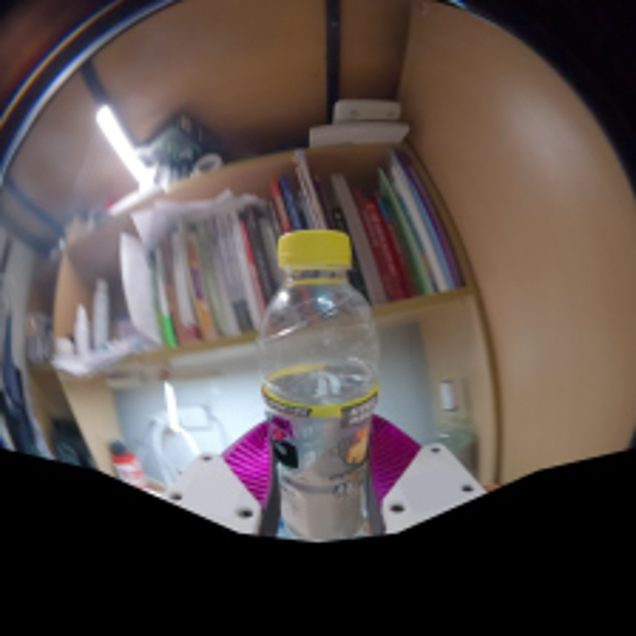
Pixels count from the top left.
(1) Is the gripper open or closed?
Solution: The gripper is closed around something it is holding.
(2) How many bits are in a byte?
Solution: Eight bits
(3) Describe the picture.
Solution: A gripper with magenta fingers holds a clear plastic bottle with a yellow cap in front of a wooden shelf full of books.
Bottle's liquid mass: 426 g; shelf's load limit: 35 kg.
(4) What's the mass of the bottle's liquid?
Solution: The liquid in the bottle has a mass of 426 g.
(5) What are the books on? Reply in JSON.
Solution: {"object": "books", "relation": "on", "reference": "wooden shelf"}
(6) What is the depth value of the wooden bookshelf located at (452, 302)?
Solution: 38.9 centimeters
